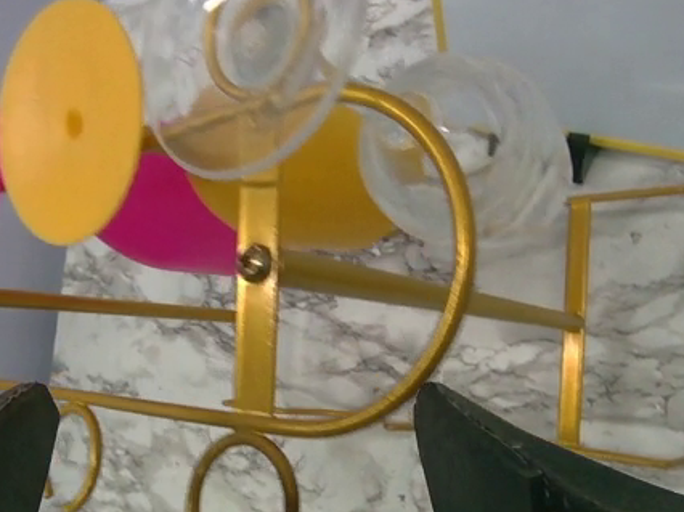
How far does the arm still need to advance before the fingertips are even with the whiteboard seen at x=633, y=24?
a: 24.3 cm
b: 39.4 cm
a
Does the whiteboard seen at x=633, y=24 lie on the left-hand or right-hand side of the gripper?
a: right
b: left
a
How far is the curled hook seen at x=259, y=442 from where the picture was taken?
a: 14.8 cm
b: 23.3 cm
a
